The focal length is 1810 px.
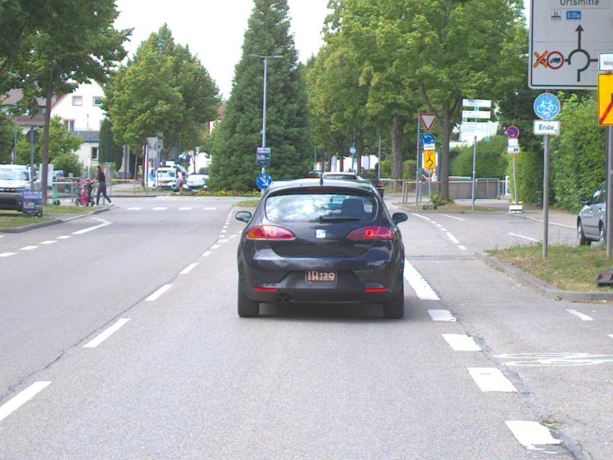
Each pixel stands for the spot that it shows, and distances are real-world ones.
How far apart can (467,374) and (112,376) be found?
8.82 feet

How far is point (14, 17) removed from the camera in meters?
47.3

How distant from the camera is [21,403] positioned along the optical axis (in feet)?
38.9

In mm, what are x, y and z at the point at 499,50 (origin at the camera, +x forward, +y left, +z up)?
(65209, -6979, 6445)

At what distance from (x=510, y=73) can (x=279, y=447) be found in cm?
5669

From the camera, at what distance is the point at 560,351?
15634 mm

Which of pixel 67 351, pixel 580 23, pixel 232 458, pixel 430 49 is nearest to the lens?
pixel 232 458

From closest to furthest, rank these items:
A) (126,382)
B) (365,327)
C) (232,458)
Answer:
(232,458), (126,382), (365,327)

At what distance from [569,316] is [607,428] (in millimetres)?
8382

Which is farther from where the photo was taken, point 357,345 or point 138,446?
point 357,345

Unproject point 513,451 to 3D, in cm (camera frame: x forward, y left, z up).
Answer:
(998, -114, -121)

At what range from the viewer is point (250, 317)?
18.5 metres

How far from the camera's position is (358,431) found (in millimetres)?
10638

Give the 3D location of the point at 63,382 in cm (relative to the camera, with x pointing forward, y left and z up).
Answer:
(1306, 175, -108)

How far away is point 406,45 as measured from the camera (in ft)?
210

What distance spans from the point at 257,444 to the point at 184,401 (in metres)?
2.07

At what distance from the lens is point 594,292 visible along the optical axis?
70.4 ft

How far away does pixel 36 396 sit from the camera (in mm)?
12146

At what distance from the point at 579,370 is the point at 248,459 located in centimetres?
513

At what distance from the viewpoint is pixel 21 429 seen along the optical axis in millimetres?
10665

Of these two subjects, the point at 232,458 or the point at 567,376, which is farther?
the point at 567,376

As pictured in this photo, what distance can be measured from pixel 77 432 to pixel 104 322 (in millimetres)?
7615

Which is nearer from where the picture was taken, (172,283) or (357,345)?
(357,345)
